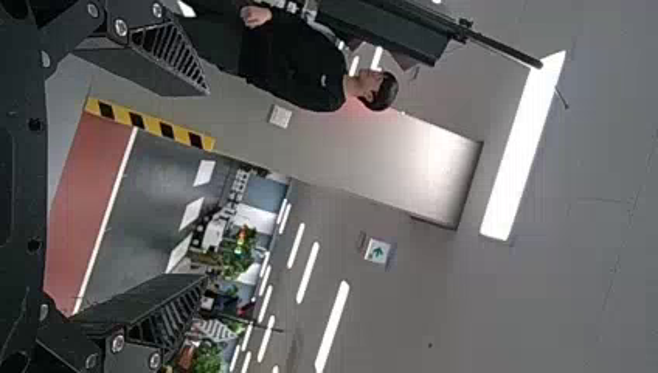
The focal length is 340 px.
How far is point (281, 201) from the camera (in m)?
12.185
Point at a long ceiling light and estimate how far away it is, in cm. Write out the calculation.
Position in the image: (523, 148)
Edge pixels: (492, 236), (550, 54)
Size in the image = √((550 − 492)² + (236 − 54)²) = 191 px
Physical size ≈ 122.7 cm
Depth = focal length × physical size ÷ size in the image = 340 × 122.7 ÷ 191 = 218.4 cm
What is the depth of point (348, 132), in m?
2.371
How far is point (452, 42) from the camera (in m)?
3.727
